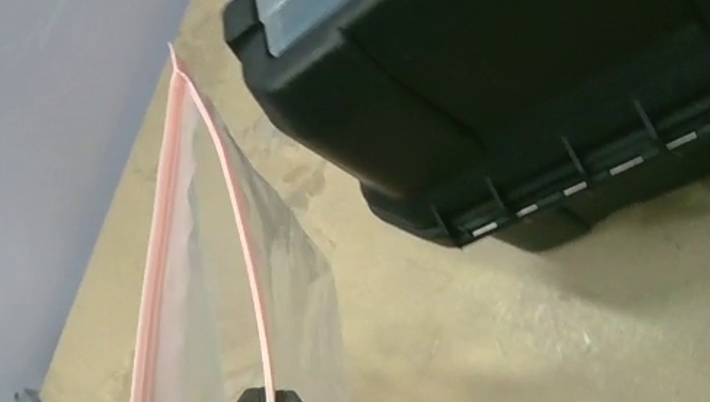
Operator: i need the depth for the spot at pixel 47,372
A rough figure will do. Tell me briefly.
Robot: Seen from the camera, the spot at pixel 47,372 lies at a depth of 672 mm.
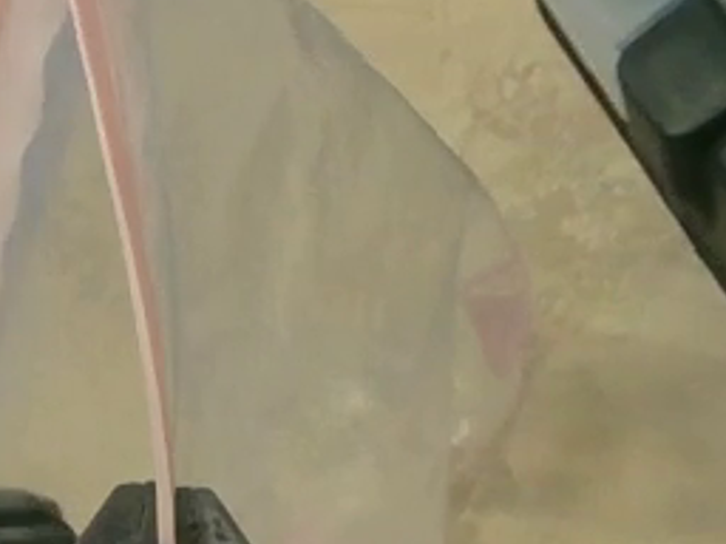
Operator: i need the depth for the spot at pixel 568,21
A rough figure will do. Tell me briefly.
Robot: Seen from the camera, the spot at pixel 568,21 lies at a depth of 194 mm.
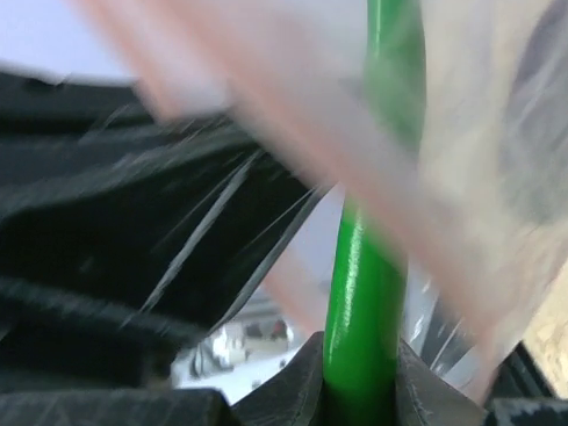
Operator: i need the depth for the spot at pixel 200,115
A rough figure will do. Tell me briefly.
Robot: Seen from the camera, the spot at pixel 200,115 lies at a depth of 122 mm.
